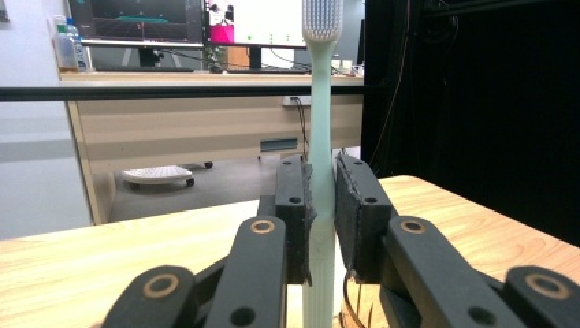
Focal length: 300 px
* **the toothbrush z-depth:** 104 mm
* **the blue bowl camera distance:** Not in this picture
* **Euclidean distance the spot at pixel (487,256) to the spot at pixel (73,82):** 1345 mm
